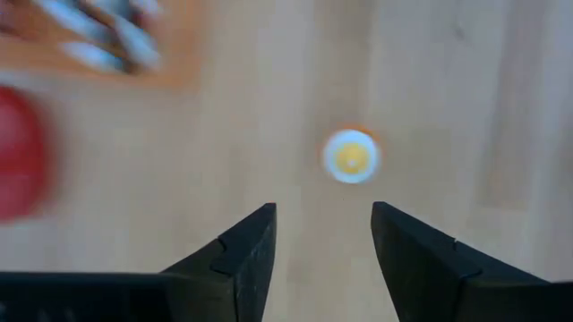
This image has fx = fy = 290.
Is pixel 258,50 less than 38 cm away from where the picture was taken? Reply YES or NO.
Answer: YES.
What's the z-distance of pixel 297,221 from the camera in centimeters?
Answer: 24.4
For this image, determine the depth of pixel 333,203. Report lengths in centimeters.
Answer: 23.9
